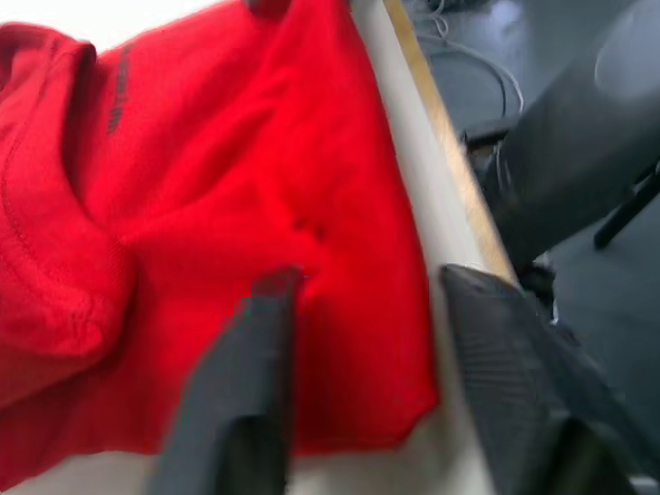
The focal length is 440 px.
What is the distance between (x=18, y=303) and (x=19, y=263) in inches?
0.49

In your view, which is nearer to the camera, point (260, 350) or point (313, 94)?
point (260, 350)

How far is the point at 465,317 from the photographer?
3.22 inches

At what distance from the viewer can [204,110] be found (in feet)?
0.47

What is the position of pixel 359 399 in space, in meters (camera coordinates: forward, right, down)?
(0.088, 0.006, 0.030)

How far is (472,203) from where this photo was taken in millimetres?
122

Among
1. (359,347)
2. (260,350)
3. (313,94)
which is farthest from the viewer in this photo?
(313,94)

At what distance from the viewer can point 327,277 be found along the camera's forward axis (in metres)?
0.10

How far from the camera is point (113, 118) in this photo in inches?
5.86

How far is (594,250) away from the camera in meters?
0.84

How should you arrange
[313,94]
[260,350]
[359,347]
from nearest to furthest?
[260,350] → [359,347] → [313,94]

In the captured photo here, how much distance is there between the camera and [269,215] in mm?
121

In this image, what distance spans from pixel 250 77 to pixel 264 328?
106mm

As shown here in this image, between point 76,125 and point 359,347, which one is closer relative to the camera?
point 359,347

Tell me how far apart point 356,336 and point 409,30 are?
0.13 meters

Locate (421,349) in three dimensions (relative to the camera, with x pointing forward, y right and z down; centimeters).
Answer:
(8.7, 1.8, 2.0)

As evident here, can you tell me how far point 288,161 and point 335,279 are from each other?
0.144 feet

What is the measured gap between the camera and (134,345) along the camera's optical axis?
112 mm

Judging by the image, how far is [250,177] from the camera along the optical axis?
13.0 cm

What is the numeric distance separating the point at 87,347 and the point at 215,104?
0.279 ft

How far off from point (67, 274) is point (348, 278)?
2.81 inches

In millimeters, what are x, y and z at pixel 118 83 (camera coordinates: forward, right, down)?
(157, -77, -60)

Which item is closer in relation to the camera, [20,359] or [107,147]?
[20,359]
